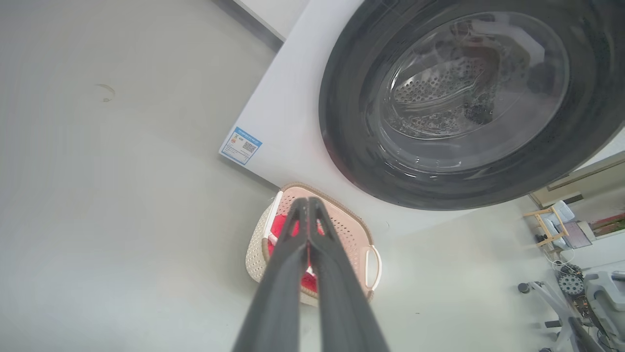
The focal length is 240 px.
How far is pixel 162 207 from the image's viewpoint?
0.514m

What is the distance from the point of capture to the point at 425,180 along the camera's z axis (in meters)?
0.516

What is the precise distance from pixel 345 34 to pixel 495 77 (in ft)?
0.892

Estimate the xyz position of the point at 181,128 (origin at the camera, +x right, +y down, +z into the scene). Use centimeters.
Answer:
(-34.9, -15.7, 62.5)

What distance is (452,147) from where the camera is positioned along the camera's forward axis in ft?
1.632

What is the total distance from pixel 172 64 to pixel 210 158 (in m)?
0.334

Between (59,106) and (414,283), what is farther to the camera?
(414,283)

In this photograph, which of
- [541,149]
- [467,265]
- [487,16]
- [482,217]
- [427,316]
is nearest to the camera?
[487,16]

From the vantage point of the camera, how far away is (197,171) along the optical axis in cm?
59.9

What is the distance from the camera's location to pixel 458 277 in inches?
46.21

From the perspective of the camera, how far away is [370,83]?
0.392m

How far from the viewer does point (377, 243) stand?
841mm

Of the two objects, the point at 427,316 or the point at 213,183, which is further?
the point at 427,316

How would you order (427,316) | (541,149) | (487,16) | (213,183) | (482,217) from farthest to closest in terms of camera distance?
(482,217)
(427,316)
(213,183)
(541,149)
(487,16)

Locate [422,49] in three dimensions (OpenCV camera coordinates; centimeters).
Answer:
(17.2, -21.9, 37.0)

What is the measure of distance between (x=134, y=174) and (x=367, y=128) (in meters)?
0.501

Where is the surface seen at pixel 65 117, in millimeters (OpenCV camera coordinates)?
(-517, -148, 470)

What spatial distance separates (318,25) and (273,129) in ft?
0.754

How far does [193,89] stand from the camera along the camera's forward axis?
2.324ft

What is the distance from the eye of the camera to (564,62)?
1.057 feet

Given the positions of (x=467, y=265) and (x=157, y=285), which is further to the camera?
(x=467, y=265)

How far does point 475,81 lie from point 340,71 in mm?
243

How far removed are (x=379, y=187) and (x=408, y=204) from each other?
0.286ft
